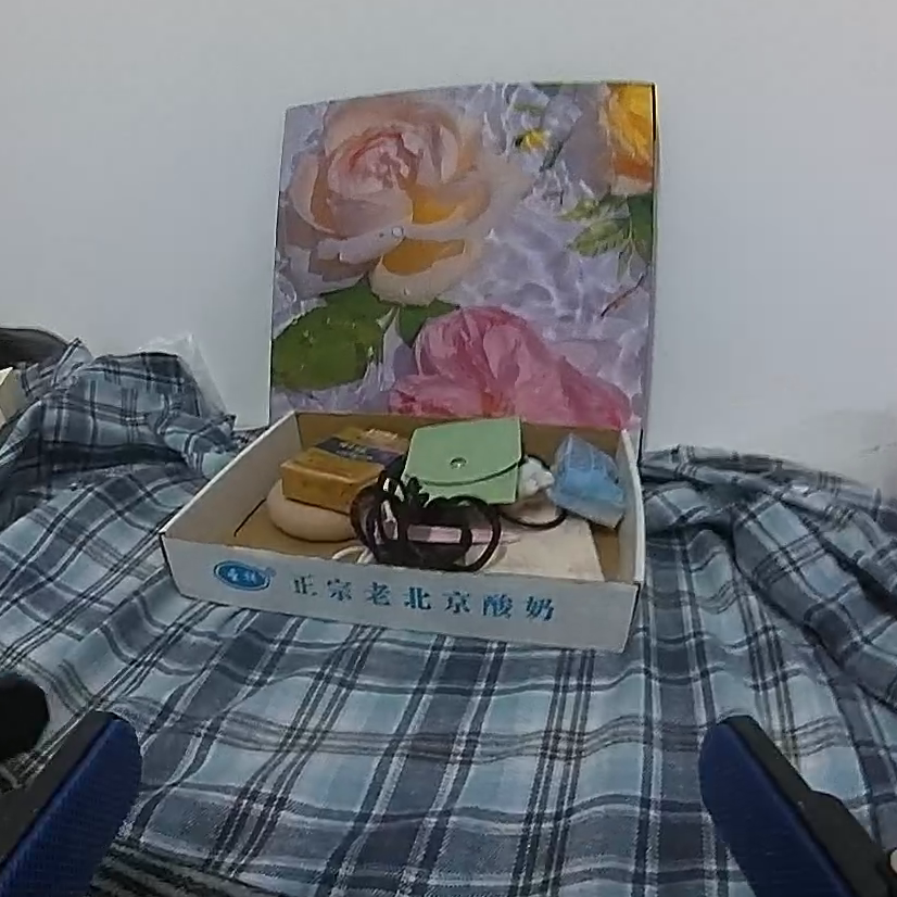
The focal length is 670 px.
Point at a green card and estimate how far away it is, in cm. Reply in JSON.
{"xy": [456, 459], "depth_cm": 38.8}
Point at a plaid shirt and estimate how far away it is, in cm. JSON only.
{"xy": [456, 787], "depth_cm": 22.5}
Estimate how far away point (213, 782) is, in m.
0.227
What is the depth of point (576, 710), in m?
0.258
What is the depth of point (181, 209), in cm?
54.4
